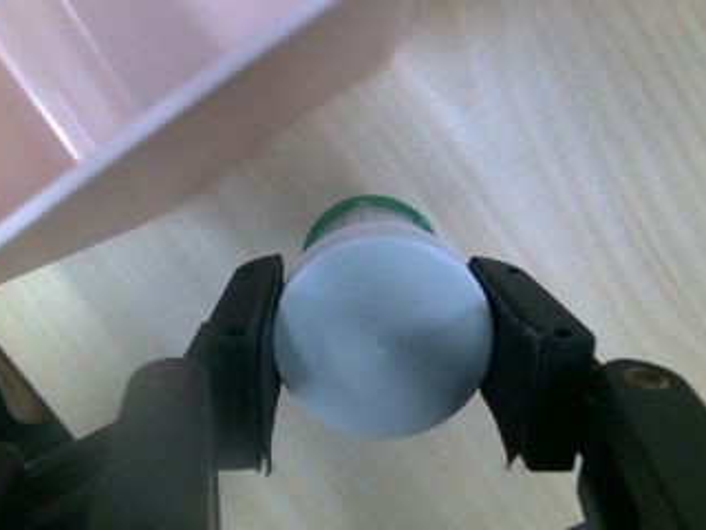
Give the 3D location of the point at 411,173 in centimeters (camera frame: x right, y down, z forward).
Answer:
(2.3, -3.7, 19.3)

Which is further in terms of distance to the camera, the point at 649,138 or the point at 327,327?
the point at 649,138

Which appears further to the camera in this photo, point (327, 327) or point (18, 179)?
point (18, 179)

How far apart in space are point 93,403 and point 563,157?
0.240 m

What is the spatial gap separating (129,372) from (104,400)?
0.022 metres

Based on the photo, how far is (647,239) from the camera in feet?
0.641

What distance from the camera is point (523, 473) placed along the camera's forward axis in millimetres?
221

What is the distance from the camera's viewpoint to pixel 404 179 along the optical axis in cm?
19.4

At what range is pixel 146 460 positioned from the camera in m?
0.053

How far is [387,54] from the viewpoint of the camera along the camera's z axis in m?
0.180

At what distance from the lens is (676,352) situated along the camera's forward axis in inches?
8.15

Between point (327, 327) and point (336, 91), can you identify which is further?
point (336, 91)

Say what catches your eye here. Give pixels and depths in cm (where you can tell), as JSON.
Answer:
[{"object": "box wall", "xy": [142, 133], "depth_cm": 6.9}, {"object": "green band", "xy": [369, 202]}]

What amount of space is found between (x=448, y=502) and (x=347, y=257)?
0.626 feet

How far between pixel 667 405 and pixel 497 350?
2.7 centimetres

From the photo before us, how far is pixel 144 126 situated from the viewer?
6.9 cm

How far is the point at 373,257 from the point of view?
8.0 centimetres

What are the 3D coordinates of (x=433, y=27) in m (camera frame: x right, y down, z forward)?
(0.030, -0.088, 0.179)
